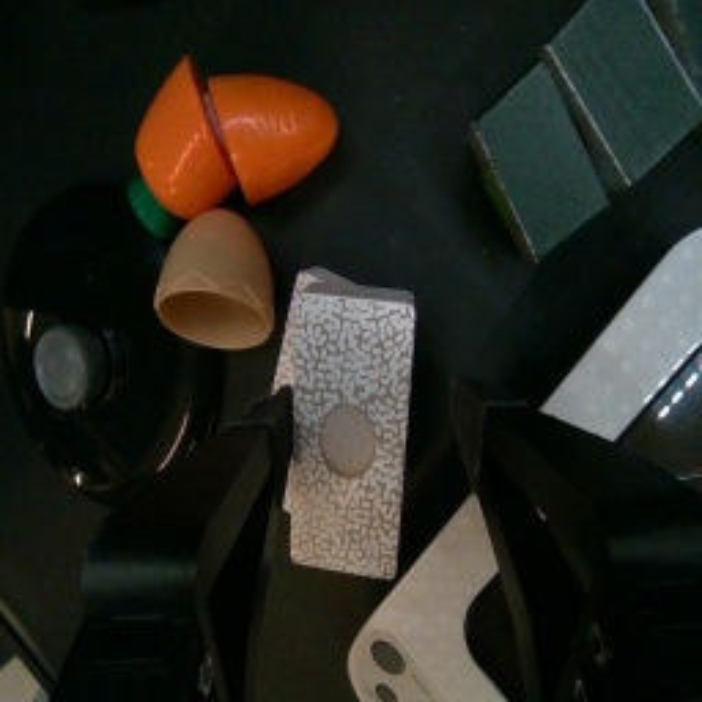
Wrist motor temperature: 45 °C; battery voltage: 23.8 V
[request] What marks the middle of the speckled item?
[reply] It has a plain, grey-brown oval in the middle.
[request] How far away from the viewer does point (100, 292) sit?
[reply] roughly 7.0 inches
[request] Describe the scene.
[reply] A dark surface holds several objects, including an orange toy in two parts, a hollow tan half-egg shape and a round black lid-like item. A pale patterned item lies between two black gripper fingers, with dark green blocks at the upper right and a white-framed object at the lower right.
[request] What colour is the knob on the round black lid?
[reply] The knob is grey.
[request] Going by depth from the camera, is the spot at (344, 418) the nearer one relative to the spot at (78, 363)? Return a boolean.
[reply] true
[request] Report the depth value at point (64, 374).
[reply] roughly 6.8 inches
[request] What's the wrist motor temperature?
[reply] 45 °C
